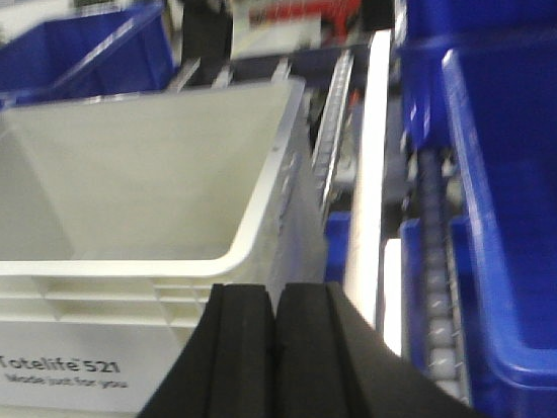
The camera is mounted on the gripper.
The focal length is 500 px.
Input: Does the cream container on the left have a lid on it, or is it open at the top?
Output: It is open at the top, with no lid on.
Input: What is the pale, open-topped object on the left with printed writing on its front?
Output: A plastic tote bin
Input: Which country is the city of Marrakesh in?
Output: Marrakesh is in Morocco.
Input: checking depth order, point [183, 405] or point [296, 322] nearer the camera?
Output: Point [183, 405]
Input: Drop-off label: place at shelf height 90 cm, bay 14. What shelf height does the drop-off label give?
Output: 90 cm
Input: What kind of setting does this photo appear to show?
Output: It looks like an industrial or warehouse area with plastic bins and metal rails.
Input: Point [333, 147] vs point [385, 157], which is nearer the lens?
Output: Point [385, 157]
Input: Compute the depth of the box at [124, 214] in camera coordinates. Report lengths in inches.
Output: Approx. 26.7 in
